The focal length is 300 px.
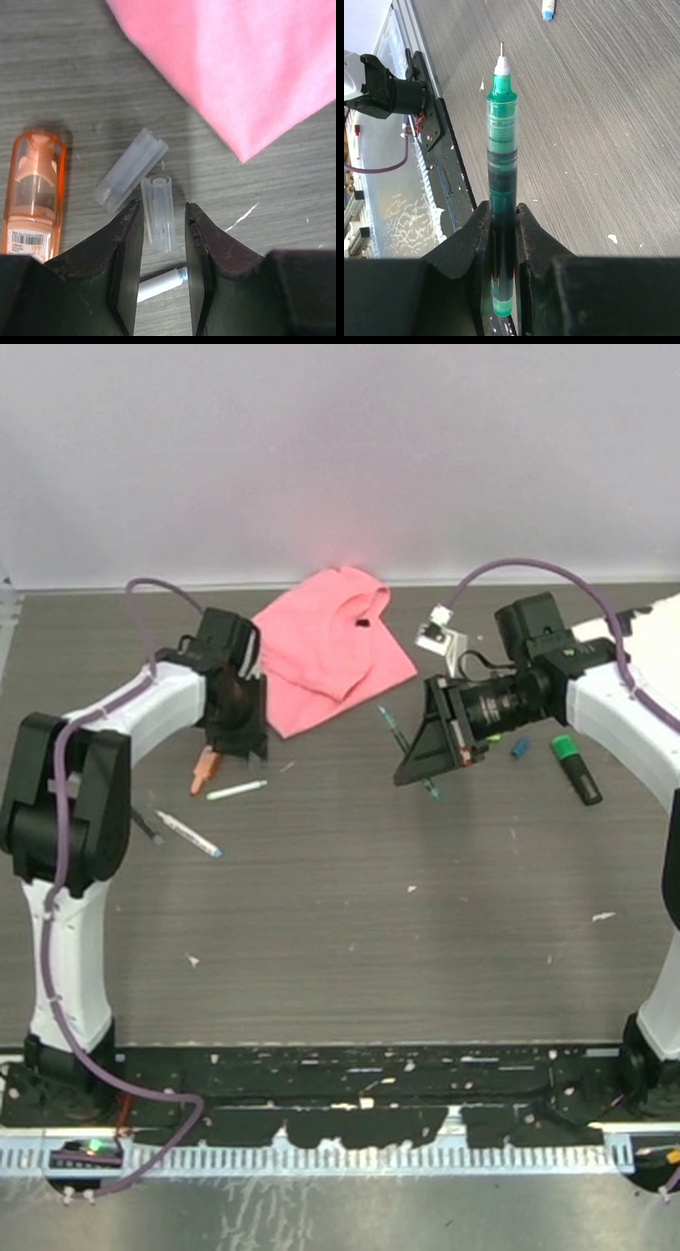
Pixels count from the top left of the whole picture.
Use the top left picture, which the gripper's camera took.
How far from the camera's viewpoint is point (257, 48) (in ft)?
0.387

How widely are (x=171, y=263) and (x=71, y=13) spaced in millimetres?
132

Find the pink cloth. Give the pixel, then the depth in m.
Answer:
(292, 64), 0.123 m

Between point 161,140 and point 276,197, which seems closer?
point 161,140

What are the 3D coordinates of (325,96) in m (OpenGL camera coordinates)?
(0.070, 0.032, -0.134)

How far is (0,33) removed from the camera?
11.1cm

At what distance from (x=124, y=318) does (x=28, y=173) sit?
0.239 ft

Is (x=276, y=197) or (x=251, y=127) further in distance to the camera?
(x=276, y=197)

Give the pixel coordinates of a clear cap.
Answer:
(157, 213)

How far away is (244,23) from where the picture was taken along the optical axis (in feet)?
0.371

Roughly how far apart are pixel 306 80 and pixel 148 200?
0.089 metres

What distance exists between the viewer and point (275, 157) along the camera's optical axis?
153 millimetres

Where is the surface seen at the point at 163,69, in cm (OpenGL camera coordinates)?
(-0.2, 3.8, -11.7)

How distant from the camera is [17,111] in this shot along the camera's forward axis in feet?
0.406

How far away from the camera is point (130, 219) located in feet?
0.364

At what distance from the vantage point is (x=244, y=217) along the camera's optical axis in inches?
6.55

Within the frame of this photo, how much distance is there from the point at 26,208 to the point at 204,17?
0.345 ft

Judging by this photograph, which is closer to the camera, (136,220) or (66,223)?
(136,220)

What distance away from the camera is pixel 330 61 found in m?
0.126
